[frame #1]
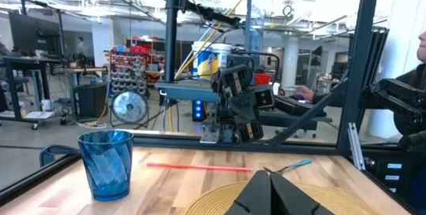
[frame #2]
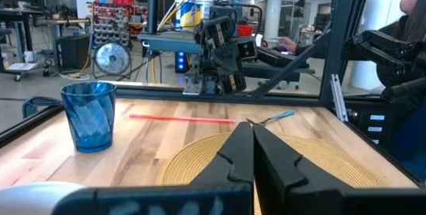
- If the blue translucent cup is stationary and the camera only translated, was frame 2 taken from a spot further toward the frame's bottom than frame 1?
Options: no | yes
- yes
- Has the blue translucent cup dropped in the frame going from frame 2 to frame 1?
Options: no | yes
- yes
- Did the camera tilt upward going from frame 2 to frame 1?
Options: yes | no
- yes
